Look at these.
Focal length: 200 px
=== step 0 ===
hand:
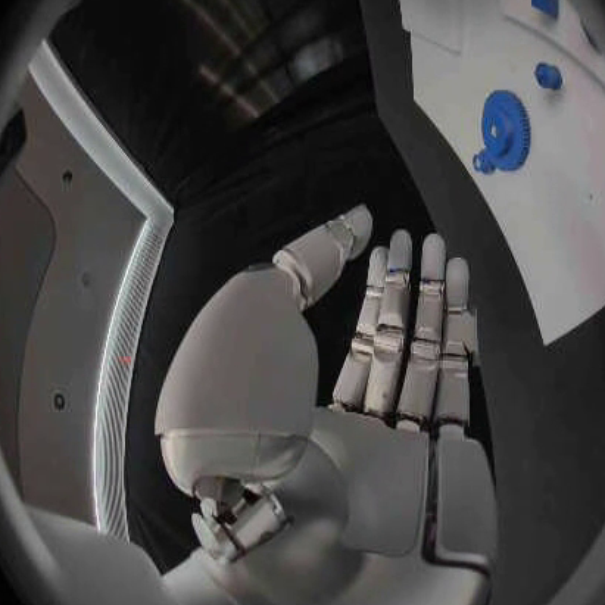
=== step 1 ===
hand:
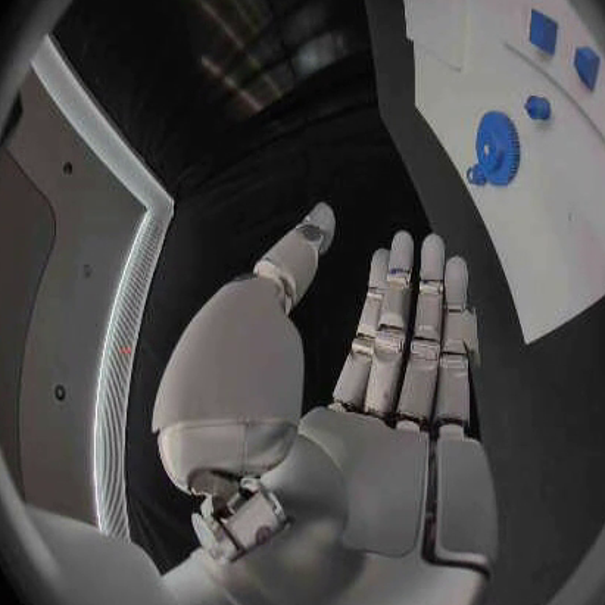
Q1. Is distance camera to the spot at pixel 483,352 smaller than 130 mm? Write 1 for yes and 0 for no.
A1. 0

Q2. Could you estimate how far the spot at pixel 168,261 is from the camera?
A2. 1244 mm.

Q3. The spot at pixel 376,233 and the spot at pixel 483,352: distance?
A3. 494 mm.

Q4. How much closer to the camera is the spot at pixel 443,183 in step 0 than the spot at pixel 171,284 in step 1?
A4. 865 mm.

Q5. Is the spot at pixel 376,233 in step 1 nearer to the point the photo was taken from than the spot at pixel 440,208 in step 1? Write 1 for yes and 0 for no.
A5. 0

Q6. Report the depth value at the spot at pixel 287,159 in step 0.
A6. 1001 mm.

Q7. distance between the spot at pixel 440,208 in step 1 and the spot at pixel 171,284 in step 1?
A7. 1382 mm.

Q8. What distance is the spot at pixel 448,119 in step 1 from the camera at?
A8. 185 mm.

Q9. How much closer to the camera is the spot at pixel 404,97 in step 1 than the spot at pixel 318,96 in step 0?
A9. 587 mm.

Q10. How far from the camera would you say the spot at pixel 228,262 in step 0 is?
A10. 932 mm.

